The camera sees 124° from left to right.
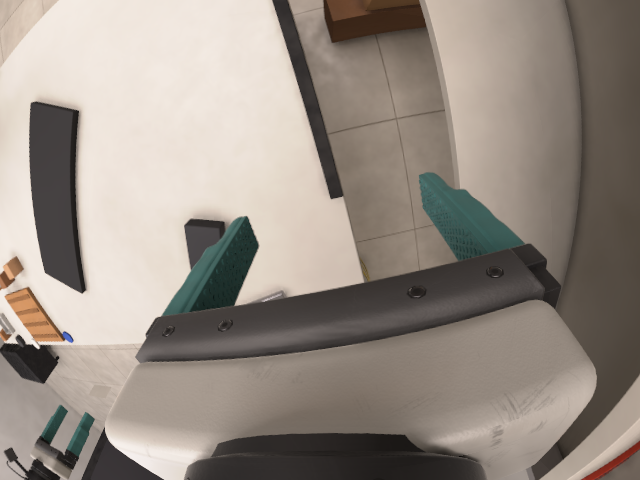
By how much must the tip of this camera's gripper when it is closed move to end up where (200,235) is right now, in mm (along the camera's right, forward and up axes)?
(-205, 271, -11)

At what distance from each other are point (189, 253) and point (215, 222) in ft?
0.24

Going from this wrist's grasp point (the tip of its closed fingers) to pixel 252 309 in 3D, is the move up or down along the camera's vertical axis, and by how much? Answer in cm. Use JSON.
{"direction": "down", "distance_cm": 3.7}

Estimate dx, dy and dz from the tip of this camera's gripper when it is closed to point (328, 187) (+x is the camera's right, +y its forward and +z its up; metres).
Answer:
(0.003, 0.249, 0.060)

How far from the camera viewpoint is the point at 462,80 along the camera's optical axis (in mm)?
481

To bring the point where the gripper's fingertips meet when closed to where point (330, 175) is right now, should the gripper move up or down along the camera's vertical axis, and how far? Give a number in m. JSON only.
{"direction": "up", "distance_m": 0.076}

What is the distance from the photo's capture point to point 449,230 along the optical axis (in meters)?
0.13

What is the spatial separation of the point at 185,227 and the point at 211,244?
0.172ft

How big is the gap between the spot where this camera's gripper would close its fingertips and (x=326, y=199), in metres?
0.27

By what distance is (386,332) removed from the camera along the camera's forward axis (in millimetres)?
59

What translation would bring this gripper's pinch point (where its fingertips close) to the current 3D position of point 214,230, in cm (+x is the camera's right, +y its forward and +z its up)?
(-17.8, 26.6, -0.3)

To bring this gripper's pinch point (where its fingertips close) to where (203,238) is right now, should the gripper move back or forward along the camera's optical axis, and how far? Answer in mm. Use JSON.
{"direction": "forward", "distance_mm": 274}

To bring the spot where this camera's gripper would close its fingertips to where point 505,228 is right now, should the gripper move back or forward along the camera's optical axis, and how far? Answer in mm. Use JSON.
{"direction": "back", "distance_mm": 90}

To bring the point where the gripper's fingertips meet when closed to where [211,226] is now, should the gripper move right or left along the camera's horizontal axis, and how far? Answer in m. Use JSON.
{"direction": "left", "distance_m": 0.184}

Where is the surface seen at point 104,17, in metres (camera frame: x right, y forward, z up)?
(-0.359, 0.297, 0.371)

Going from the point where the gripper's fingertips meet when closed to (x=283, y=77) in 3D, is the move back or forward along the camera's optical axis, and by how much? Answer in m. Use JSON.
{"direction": "forward", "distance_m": 0.181}

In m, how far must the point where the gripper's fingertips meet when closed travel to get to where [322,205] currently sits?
0.27

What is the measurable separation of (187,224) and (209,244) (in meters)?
0.05

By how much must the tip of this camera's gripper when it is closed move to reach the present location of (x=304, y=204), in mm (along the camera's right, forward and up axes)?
(-34, 272, 37)

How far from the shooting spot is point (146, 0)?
294mm
